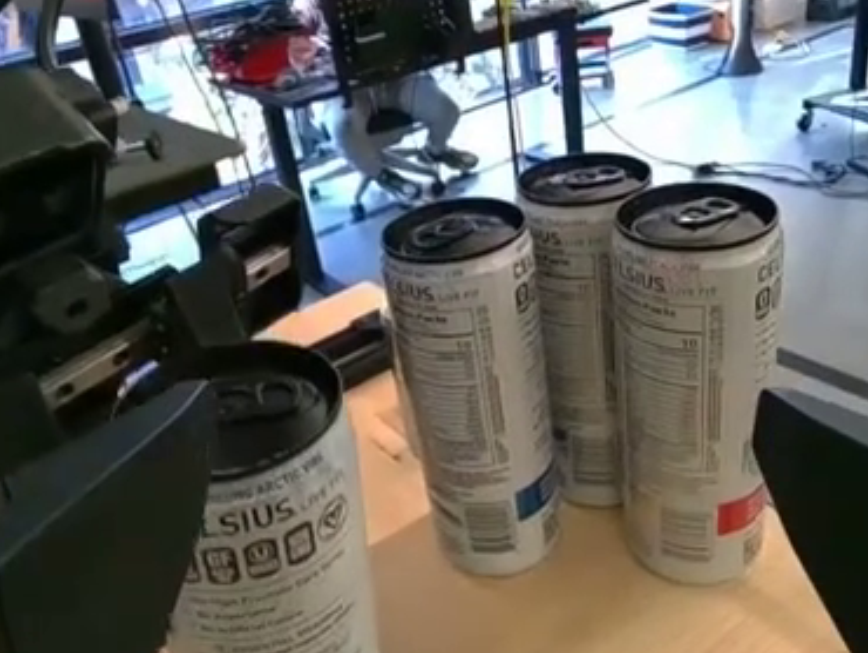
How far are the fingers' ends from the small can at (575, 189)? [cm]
20.9 cm
